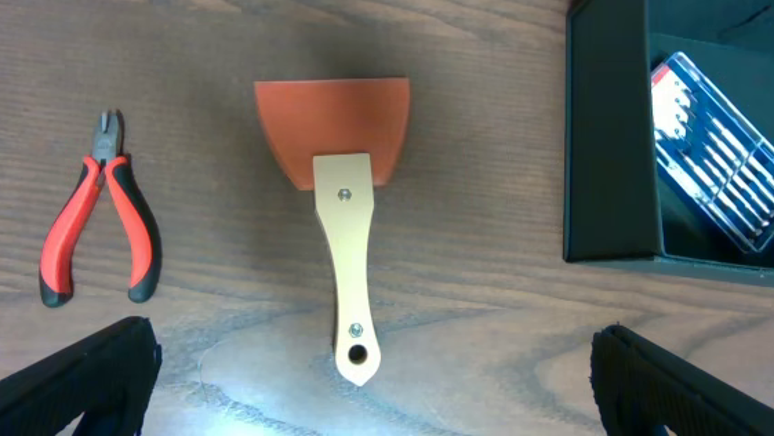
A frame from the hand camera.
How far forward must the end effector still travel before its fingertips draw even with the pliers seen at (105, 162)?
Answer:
15.9 centimeters or so.
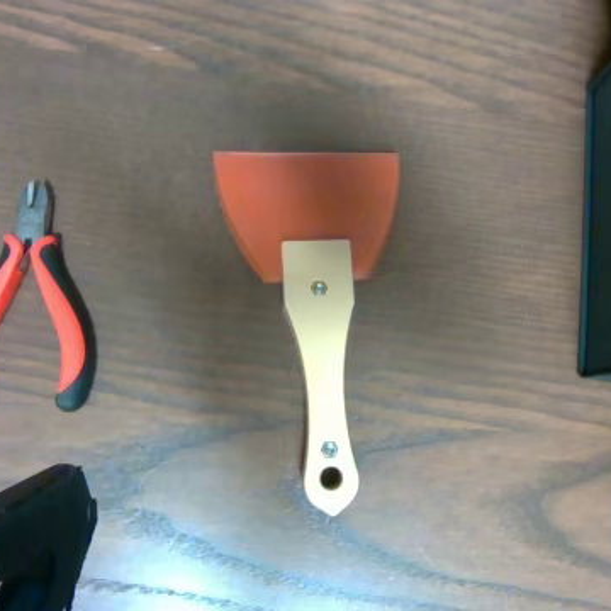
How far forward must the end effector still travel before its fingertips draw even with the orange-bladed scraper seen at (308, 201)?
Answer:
20.4 centimeters or so.
